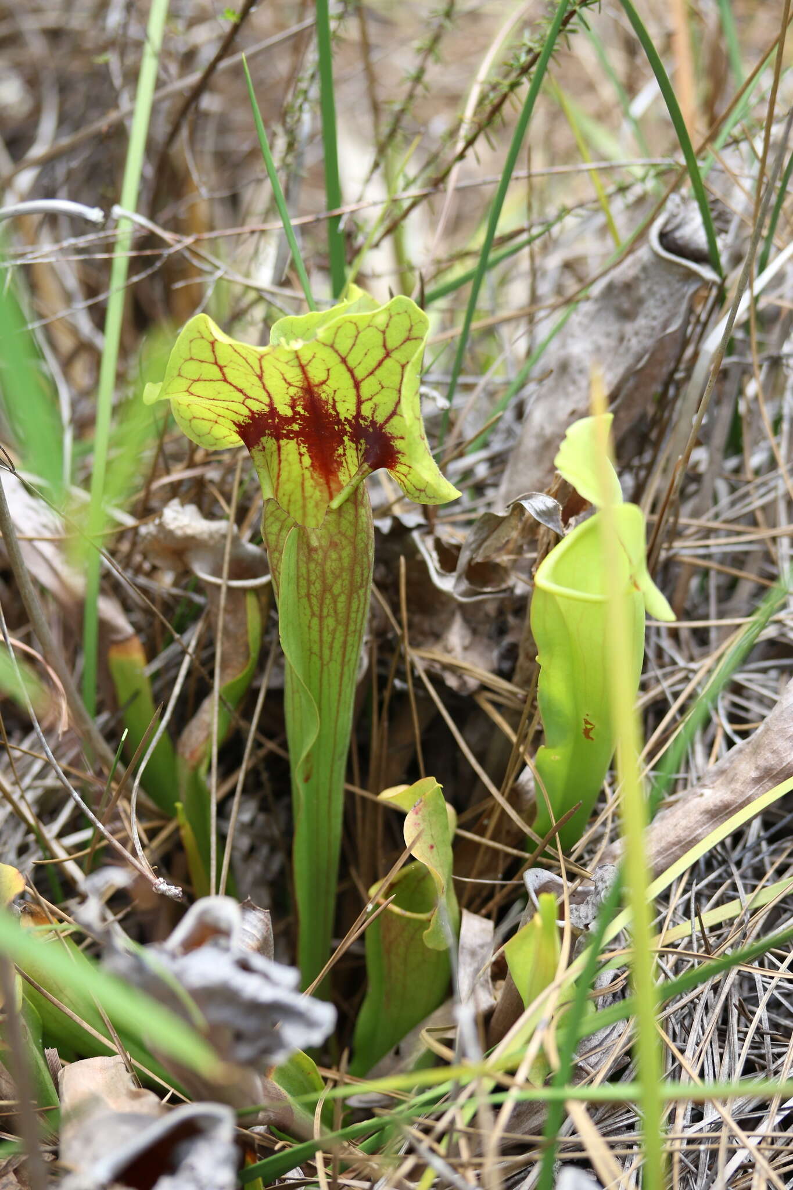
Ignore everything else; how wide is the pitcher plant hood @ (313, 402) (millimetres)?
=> 79 millimetres
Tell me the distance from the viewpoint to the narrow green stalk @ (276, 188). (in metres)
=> Maybe 0.370 metres.
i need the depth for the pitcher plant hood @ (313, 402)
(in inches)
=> I'd say 12.4 inches.
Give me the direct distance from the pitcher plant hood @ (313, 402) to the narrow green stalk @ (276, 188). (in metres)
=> Around 0.101 metres, point to point.
